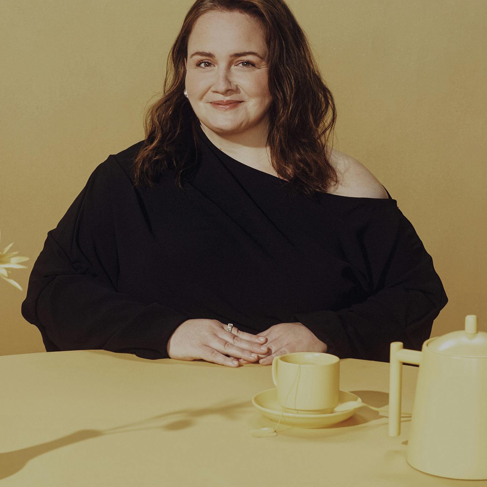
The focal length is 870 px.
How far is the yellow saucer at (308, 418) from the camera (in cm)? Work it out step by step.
Opposite edges: (252, 401), (364, 404)
Real size ~ 14.7 cm
Size in pixels = sqrt((364 - 252)**2 + (404 - 401)**2) = 112 px
Depth = focal length * real size / size in pixels = 870 * 14.7 / 112 = 114.2 cm
